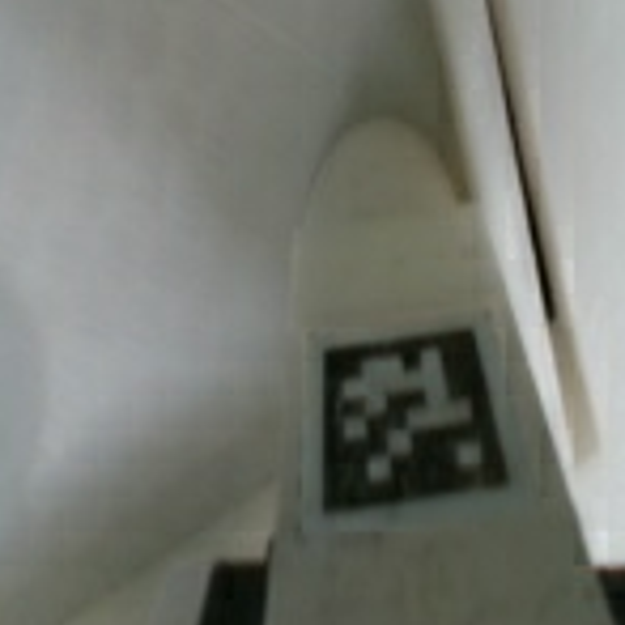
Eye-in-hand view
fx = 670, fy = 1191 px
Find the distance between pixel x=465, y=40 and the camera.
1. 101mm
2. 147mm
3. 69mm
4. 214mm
1.
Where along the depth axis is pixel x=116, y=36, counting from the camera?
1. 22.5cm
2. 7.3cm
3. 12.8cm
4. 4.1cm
3.
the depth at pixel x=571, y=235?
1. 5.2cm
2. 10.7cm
2.
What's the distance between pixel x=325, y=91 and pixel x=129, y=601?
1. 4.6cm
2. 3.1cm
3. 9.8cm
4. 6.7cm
4.
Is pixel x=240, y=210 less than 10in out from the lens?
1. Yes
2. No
1.
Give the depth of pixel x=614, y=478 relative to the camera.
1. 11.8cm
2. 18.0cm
1.
